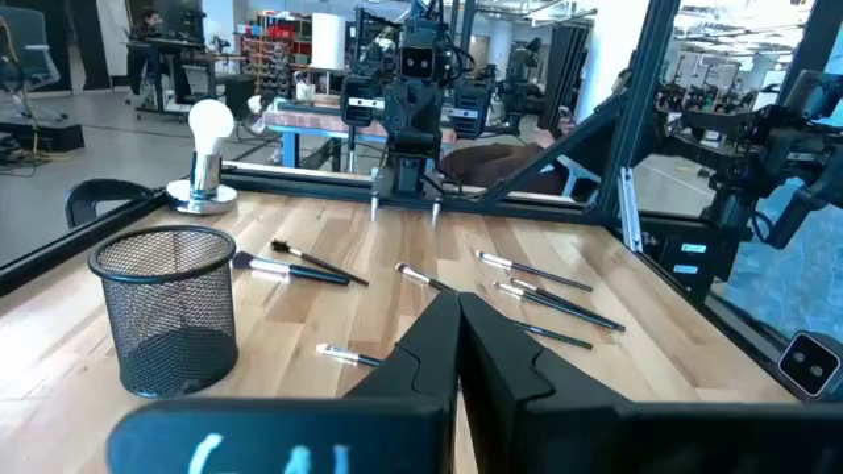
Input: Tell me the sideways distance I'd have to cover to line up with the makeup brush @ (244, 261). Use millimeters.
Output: left: 221mm
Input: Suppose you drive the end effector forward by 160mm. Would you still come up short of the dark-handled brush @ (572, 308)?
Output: yes
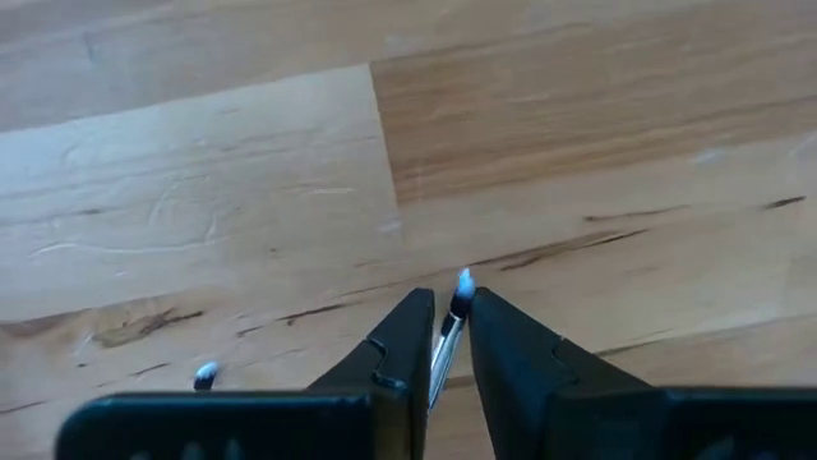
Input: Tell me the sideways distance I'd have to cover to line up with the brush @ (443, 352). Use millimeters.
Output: left: 4mm
